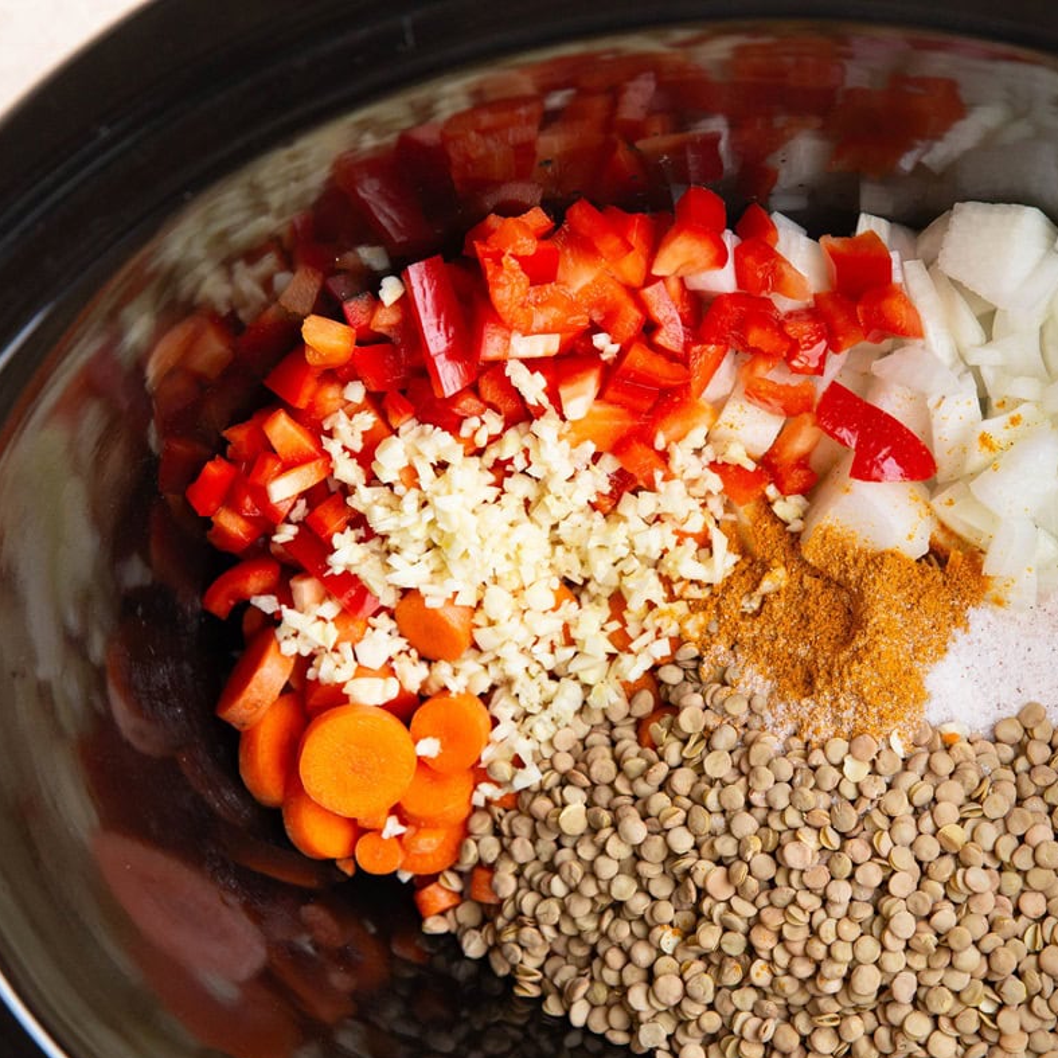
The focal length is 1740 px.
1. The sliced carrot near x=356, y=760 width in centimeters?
2.3 centimetres
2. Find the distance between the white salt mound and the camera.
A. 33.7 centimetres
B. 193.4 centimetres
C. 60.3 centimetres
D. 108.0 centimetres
A
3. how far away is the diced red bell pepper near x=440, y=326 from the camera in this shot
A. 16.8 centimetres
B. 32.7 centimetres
B
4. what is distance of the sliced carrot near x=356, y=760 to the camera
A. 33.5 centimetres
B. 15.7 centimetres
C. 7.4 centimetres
A
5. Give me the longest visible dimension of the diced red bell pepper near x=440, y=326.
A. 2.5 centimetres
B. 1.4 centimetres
A
